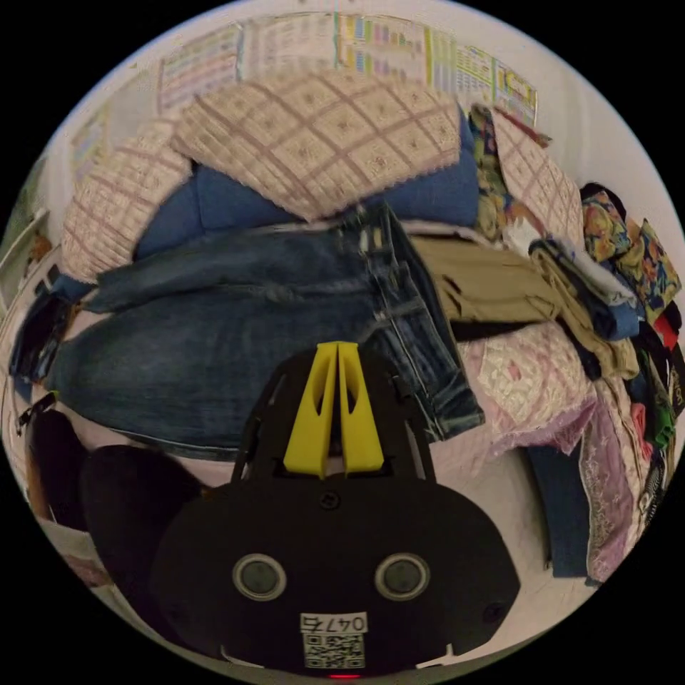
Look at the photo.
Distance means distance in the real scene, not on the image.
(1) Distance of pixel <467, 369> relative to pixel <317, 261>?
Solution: 17.2 inches.
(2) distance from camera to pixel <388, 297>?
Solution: 14.9 inches.
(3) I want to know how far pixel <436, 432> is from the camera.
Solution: 9.2 inches.
